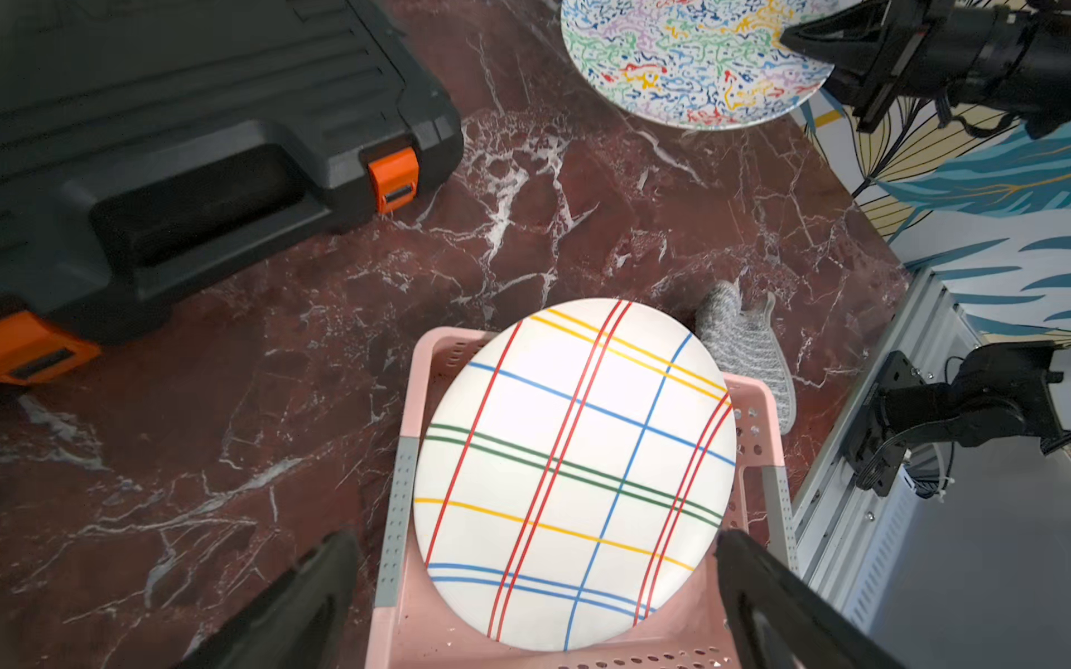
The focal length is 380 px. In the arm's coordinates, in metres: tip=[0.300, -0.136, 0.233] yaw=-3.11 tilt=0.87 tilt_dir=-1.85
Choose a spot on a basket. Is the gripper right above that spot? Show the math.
Basket: pixel (418, 635)
Spot straight below the gripper: (446, 502)
Offset right in the picture ~ -0.008 m
Offset up in the picture ~ -0.083 m
Picture right, in the arm's axes = (cos(yaw), sin(yaw)) = (cos(-3.11), sin(-3.11)) = (-1.000, -0.032)
Picture up, in the arm's axes = (-sin(yaw), cos(yaw)) = (0.032, -1.000)
Move = offset right * picture right + offset up * picture up = -0.008 * (-1.000, -0.032) + (-0.083) * (0.032, -1.000) = (0.005, 0.083) m
New position = tip + move = (0.300, -0.136) + (0.005, 0.083) = (0.305, -0.053) m
Distance to move = sqrt(0.005**2 + 0.083**2) = 0.083 m
Lined up (within 0.02 m)? 0.083 >= 0.02, so no
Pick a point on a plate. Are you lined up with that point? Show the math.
Plate: pixel (693, 63)
Spot straight below the gripper: (446, 502)
Offset right in the picture ~ 0.204 m
Offset up in the picture ~ 0.379 m
Picture right, in the arm's axes = (cos(yaw), sin(yaw)) = (cos(-3.11), sin(-3.11)) = (-1.000, -0.032)
Picture up, in the arm's axes = (-sin(yaw), cos(yaw)) = (0.032, -1.000)
Move = offset right * picture right + offset up * picture up = 0.204 * (-1.000, -0.032) + 0.379 * (0.032, -1.000) = (-0.192, -0.386) m
New position = tip + move = (0.300, -0.136) + (-0.192, -0.386) = (0.108, -0.522) m
Distance to move = sqrt((-0.192)**2 + (-0.386)**2) = 0.431 m
Lined up (within 0.02 m)? 0.431 >= 0.02, so no
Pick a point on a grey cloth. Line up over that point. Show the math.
Grey cloth: pixel (738, 338)
Spot straight below the gripper: (446, 502)
Offset right in the picture ~ 0.294 m
Offset up in the picture ~ 0.144 m
Picture right, in the arm's axes = (cos(yaw), sin(yaw)) = (cos(-3.11), sin(-3.11)) = (-1.000, -0.032)
Picture up, in the arm's axes = (-sin(yaw), cos(yaw)) = (0.032, -1.000)
Move = offset right * picture right + offset up * picture up = 0.294 * (-1.000, -0.032) + 0.144 * (0.032, -1.000) = (-0.289, -0.153) m
New position = tip + move = (0.300, -0.136) + (-0.289, -0.153) = (0.011, -0.289) m
Distance to move = sqrt((-0.289)**2 + (-0.153)**2) = 0.327 m
Lined up to begin with (within 0.02 m)? 0.327 >= 0.02, so no
